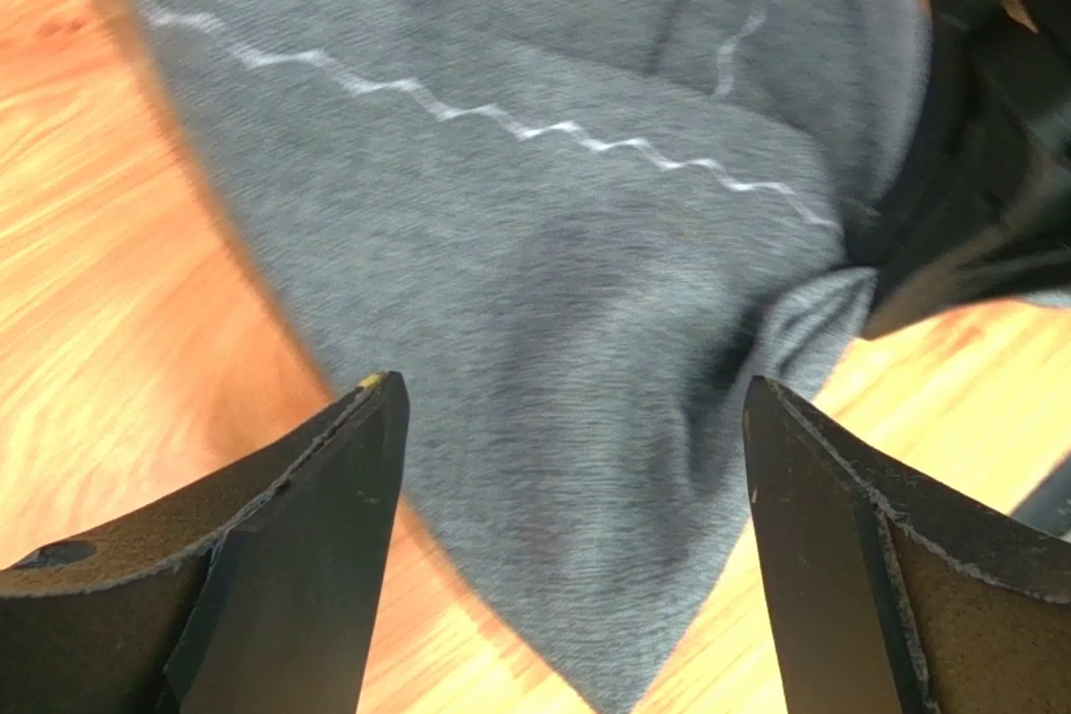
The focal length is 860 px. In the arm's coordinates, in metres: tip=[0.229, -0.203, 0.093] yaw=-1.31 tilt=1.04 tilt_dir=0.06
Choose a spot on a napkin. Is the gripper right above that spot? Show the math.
Napkin: pixel (595, 403)
Spot straight below the gripper: (484, 401)
Offset right in the picture ~ 0.027 m
Offset up in the picture ~ -0.001 m
Picture right, in the arm's axes = (cos(yaw), sin(yaw)) = (cos(-1.31), sin(-1.31)) = (0.258, -0.966)
Picture up, in the arm's axes = (-sin(yaw), cos(yaw)) = (0.966, 0.258)
Move = offset right * picture right + offset up * picture up = 0.027 * (0.258, -0.966) + (-0.001) * (0.966, 0.258) = (0.006, -0.026) m
Target = tip + move = (0.229, -0.203) + (0.006, -0.026) = (0.235, -0.229) m
Length of the move = sqrt(0.006**2 + (-0.026)**2) = 0.027 m
Lined up (within 0.02 m)? 0.027 >= 0.02, so no
